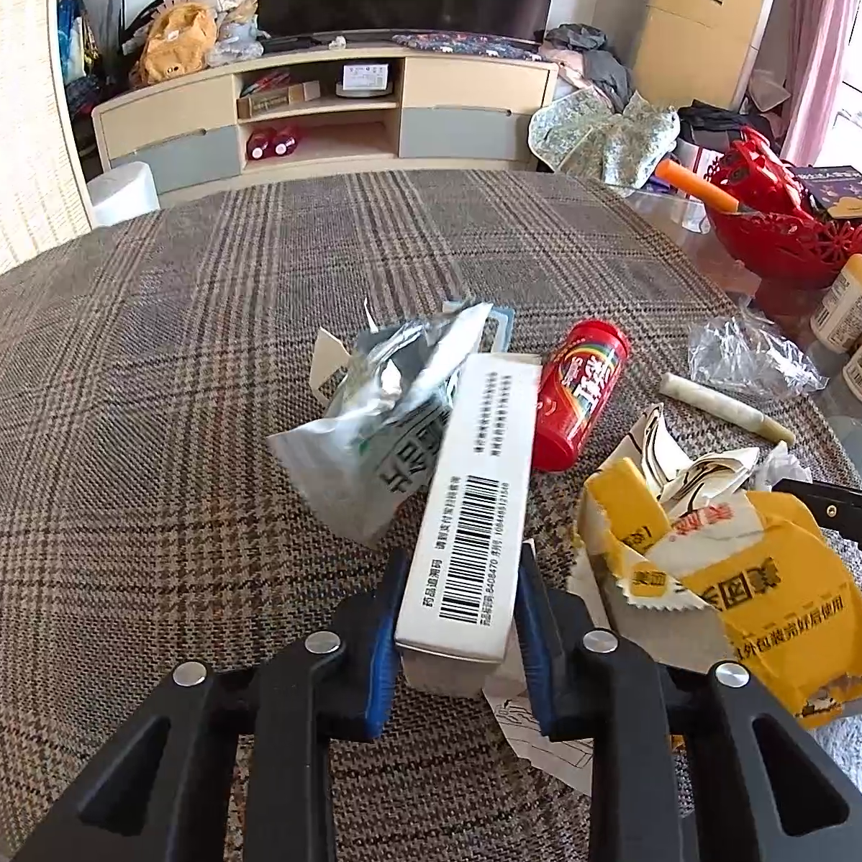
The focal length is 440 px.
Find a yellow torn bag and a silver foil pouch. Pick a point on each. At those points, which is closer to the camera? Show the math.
Yellow torn bag: pixel (772, 582), depth: about 9.9 cm
Silver foil pouch: pixel (383, 416), depth: about 12.1 cm
Depths: 9.9 < 12.1
Closer to the camera: yellow torn bag
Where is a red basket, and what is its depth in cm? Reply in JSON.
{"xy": [779, 222], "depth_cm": 29.4}
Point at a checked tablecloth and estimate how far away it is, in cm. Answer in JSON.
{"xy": [103, 388], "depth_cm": 19.6}
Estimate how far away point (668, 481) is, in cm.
17.5
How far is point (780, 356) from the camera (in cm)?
23.3
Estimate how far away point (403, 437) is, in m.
0.126
